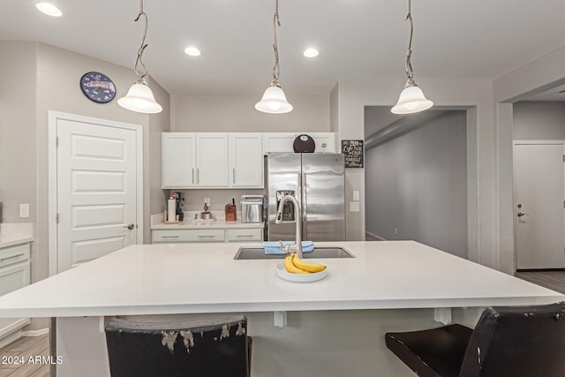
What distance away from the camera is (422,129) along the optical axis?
5.24 meters

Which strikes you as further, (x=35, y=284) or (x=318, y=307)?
(x=35, y=284)

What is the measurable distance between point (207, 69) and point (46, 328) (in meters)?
3.08

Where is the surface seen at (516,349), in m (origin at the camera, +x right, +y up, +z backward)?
(0.74, -0.51, -0.86)

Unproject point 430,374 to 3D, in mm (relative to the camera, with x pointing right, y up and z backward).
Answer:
(560, -706, -1031)

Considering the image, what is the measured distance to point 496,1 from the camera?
2053mm

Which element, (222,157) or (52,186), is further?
(222,157)

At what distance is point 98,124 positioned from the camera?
2920 mm

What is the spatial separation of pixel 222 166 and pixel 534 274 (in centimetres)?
510

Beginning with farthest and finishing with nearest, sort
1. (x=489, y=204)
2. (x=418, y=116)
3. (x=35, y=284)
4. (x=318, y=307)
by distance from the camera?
(x=418, y=116) → (x=489, y=204) → (x=35, y=284) → (x=318, y=307)

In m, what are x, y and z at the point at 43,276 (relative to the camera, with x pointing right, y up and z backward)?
(-2.23, -0.82, -2.54)

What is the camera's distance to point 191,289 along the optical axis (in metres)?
1.15

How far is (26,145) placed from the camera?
252 centimetres

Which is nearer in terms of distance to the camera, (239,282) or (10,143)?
(239,282)

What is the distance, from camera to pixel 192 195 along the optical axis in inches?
156

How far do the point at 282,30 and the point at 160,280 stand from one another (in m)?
2.24

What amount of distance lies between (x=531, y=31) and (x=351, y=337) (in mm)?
3086

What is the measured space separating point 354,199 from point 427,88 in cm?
173

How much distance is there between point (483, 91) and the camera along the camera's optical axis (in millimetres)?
3549

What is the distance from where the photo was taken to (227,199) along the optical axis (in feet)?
13.1

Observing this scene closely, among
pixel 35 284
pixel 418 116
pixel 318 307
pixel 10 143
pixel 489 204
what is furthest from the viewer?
pixel 418 116

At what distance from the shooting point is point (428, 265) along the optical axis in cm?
151

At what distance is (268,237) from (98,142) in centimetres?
214
